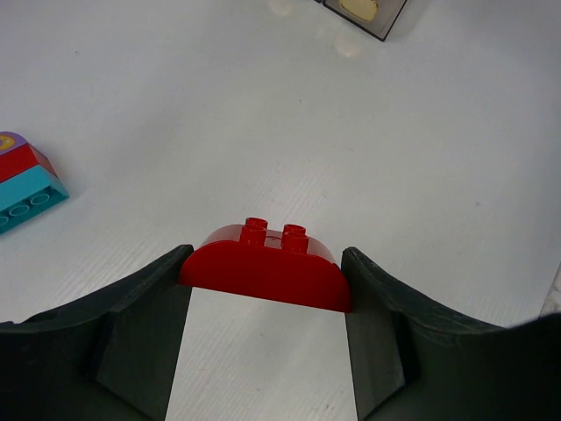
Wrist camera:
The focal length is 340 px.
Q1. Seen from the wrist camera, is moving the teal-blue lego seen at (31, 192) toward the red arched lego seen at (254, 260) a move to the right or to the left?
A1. right

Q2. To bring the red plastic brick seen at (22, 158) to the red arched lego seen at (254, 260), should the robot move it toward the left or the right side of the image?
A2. right

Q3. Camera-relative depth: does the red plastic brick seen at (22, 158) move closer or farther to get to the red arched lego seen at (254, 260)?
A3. closer

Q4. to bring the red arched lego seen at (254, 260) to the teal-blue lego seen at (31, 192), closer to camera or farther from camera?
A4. farther

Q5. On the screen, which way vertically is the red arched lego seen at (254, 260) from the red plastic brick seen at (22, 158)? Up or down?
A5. down

